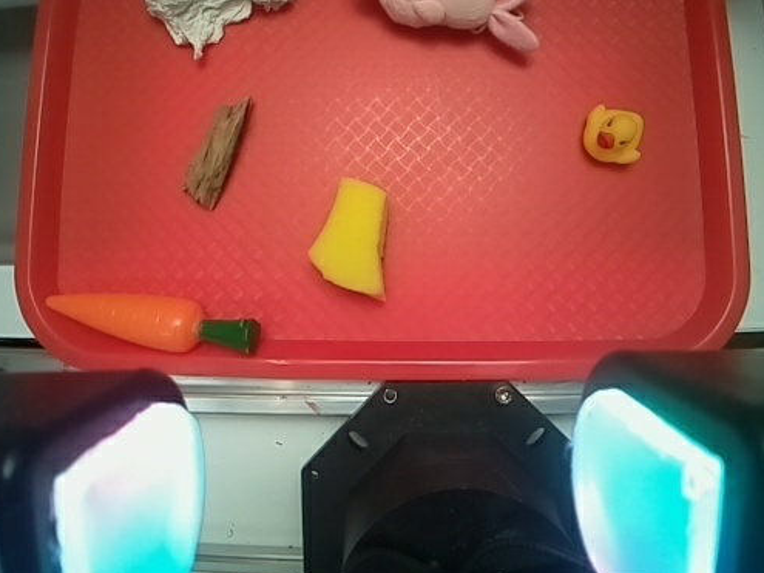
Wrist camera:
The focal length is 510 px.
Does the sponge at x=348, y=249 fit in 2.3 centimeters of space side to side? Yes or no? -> No.
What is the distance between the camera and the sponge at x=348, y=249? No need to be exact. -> Roughly 26 centimeters.
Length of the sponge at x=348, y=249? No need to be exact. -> Roughly 6 centimeters.
